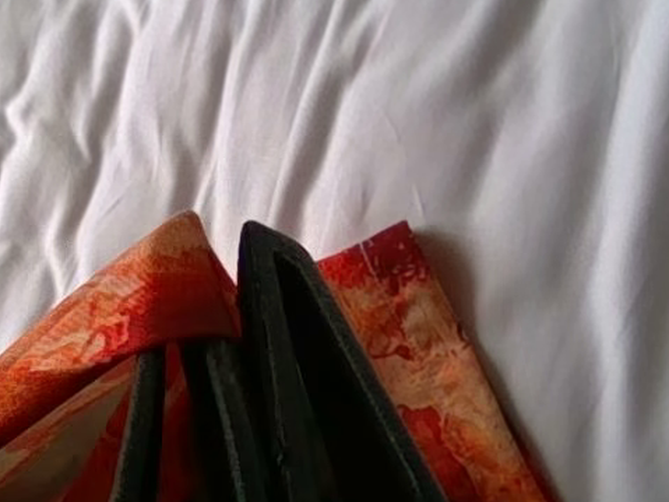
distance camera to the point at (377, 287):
33 cm
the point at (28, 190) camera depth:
44 cm
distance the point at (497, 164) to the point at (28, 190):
24 cm
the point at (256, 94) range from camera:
38 cm
